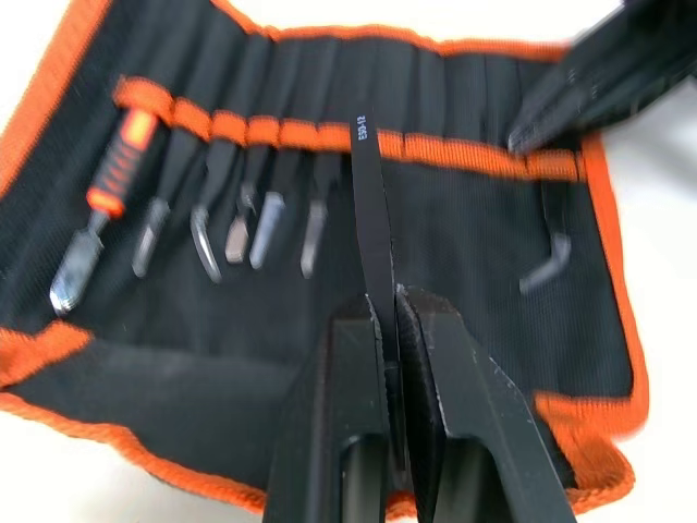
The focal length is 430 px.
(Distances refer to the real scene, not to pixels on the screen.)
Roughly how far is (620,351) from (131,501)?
0.135 m

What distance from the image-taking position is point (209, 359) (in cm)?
12.4

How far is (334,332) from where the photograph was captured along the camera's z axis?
7.2 centimetres

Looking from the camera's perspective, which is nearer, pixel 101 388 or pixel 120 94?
pixel 101 388

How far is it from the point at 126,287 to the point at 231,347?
41 millimetres

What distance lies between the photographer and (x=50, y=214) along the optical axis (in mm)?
133

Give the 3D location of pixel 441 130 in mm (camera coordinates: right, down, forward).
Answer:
(36, -51, 167)

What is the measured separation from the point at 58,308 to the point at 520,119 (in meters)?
0.168

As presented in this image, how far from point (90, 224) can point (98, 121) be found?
0.127 feet

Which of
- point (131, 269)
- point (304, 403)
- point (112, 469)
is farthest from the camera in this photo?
point (131, 269)

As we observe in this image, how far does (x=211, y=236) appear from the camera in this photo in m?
0.148

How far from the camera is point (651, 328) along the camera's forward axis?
12.3 centimetres

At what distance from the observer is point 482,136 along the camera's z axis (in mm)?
165

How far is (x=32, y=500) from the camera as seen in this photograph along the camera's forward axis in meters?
0.101

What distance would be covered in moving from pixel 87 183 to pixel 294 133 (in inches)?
2.86

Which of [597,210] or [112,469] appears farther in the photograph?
[597,210]

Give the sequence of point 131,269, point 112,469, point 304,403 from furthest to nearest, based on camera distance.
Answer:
point 131,269
point 112,469
point 304,403

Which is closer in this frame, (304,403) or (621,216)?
(304,403)

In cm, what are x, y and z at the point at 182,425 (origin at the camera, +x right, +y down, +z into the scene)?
(-4.3, 4.3, 11.2)

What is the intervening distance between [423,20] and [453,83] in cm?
3.8

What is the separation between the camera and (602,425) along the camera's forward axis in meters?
0.114

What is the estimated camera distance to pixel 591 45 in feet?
0.486

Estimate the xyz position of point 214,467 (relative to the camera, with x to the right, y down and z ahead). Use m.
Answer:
(-0.033, 0.051, 0.104)
